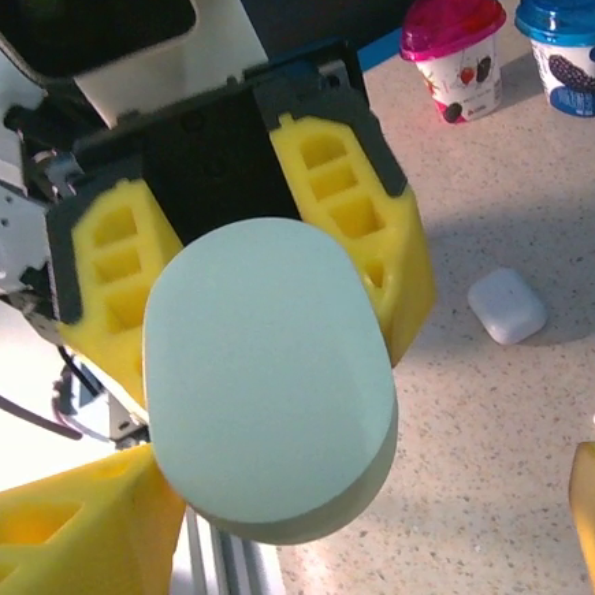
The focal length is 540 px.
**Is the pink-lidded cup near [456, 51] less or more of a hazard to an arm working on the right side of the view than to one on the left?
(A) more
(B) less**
(A) more

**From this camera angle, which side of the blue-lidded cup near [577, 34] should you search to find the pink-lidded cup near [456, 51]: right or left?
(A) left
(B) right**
(A) left

